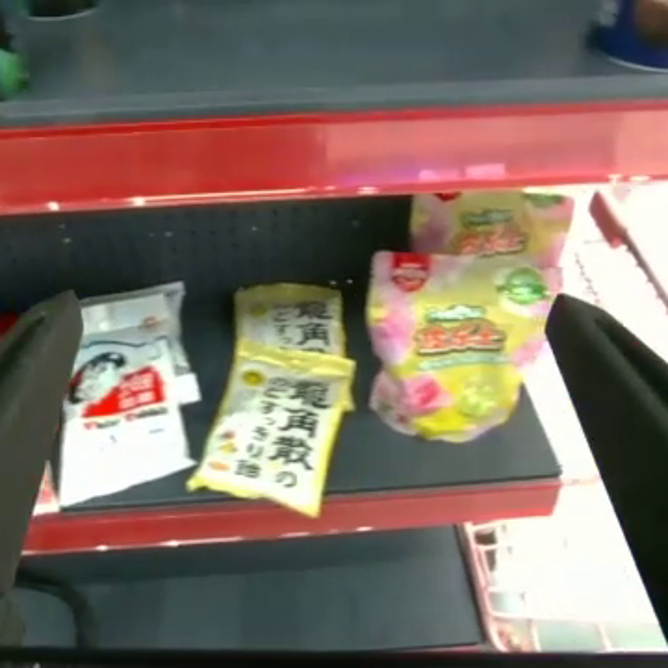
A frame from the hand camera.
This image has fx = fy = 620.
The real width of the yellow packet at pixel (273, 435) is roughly twelve centimetres.
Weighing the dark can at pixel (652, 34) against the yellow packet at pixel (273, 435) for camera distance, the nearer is the dark can.
